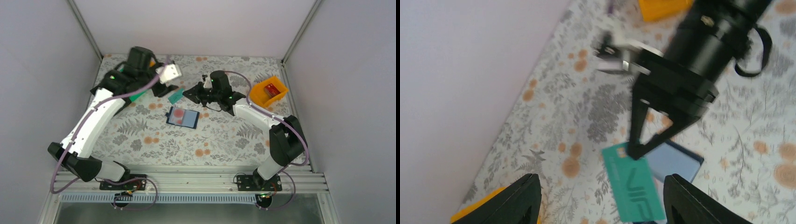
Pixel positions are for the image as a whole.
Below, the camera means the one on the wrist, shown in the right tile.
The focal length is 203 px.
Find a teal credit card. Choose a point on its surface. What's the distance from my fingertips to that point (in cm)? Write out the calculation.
Where the fingertips would meet: pixel (602, 184), depth ≈ 9.5 cm
Teal credit card: pixel (636, 186), depth ≈ 21.6 cm
Forward = object depth - fingertip depth = 21.6 - 9.5 = 12.1 cm
Right of the fingertips ≈ 3.8 cm
Down from the fingertips ≈ 4.6 cm
Total distance = √(forward² + right² + down²) = √(12.1² + 3.8² + 4.6²) = 13.5 cm
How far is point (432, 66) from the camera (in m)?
0.408
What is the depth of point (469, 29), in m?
0.450
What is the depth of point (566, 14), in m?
0.682
